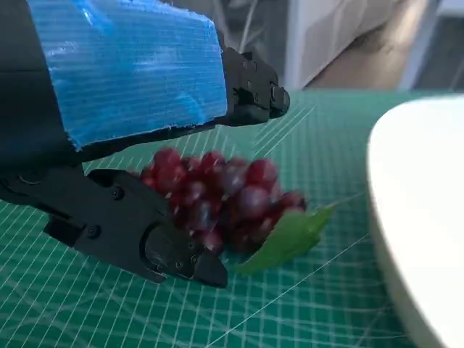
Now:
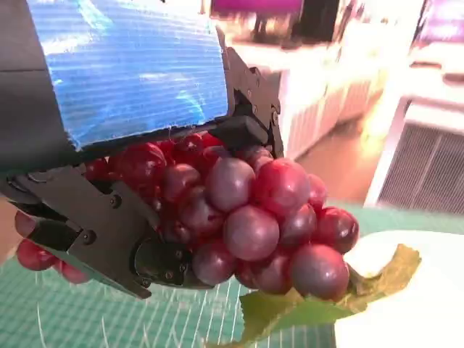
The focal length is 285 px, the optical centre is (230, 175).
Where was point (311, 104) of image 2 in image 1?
[327, 14]
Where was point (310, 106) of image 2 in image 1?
[326, 17]
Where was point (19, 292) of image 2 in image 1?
hidden
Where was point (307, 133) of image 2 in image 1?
[322, 49]
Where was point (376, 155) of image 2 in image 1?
[400, 68]
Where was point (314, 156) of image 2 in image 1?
[331, 76]
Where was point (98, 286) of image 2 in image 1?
hidden
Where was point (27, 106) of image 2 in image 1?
on the gripper
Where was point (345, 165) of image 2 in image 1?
[365, 82]
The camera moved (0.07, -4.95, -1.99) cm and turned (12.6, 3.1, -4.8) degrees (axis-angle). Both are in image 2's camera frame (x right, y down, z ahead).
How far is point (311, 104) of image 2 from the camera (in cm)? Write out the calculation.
Same point in image 1: (327, 14)
Lens distortion: small
Without the rotation = (327, 14) rotated by (-12.6, -3.1, 4.8) degrees = (312, 97)
Shift in y = 97 − 104 = -7 px, too small to triangulate
Depth by eye ≈ 198.1 cm
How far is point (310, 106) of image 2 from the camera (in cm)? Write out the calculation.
Same point in image 1: (326, 17)
Lens distortion: small
Without the rotation = (326, 17) rotated by (-12.6, -3.1, 4.8) degrees = (311, 100)
Shift in y = 100 − 106 = -6 px, too small to triangulate
Depth by eye ≈ 199.4 cm
